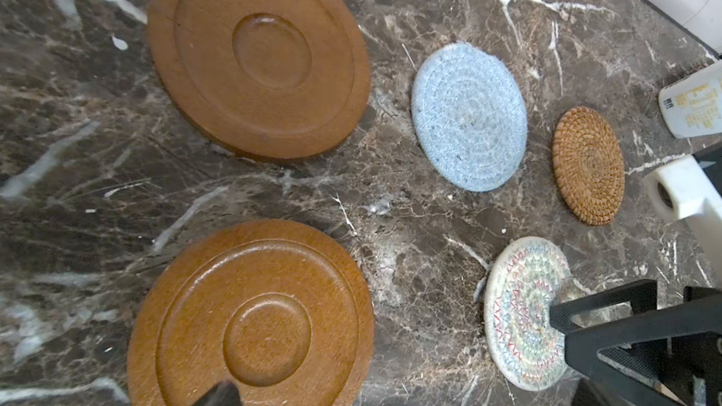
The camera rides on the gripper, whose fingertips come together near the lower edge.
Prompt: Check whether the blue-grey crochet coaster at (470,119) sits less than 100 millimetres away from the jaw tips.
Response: no

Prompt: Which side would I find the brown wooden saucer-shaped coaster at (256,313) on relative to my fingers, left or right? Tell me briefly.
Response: I'd say left.

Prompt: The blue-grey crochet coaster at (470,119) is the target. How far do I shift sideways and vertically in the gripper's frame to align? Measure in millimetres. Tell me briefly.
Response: It's 46 millimetres to the right and 32 millimetres up.

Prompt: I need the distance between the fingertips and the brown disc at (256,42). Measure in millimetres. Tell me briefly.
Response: Approximately 177 millimetres.

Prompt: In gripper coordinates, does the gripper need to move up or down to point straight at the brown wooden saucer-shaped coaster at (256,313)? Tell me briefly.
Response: Move down.

